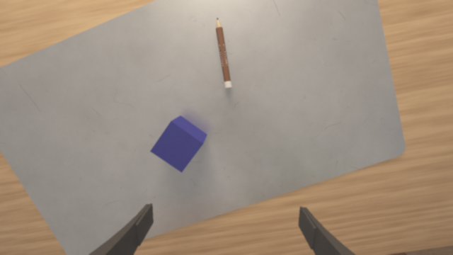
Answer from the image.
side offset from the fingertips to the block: 2.3 inches to the left
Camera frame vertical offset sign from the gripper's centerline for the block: up
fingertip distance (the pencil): 7.6 inches
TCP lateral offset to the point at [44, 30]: 9.7 inches to the left
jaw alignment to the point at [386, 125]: 9.2 inches to the right, 1.6 inches up
